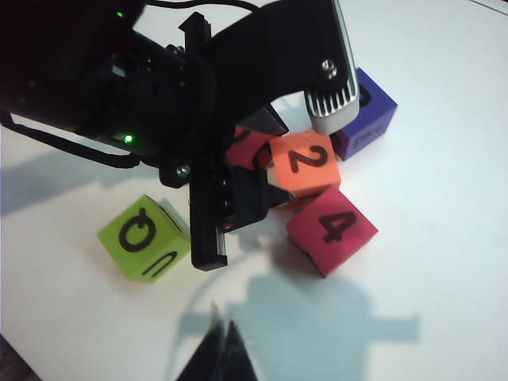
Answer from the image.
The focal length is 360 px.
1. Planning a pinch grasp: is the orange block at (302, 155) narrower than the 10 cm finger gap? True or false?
True.
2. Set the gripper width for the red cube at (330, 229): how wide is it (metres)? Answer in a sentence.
From the image, the width of the red cube at (330, 229) is estimated at 0.051 m.
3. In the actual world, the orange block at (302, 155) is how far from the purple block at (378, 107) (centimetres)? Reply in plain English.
Straight-line distance, the orange block at (302, 155) to the purple block at (378, 107): 7.5 cm.
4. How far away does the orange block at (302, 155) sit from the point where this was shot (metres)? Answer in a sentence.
The camera sees the orange block at (302, 155) at a depth of 0.300 m.
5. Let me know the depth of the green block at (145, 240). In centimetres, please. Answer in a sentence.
The distance between the lens and the green block at (145, 240) is 29.3 cm.
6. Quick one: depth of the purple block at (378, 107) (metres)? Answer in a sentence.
Measured from the camera, the purple block at (378, 107) is 0.304 m away.
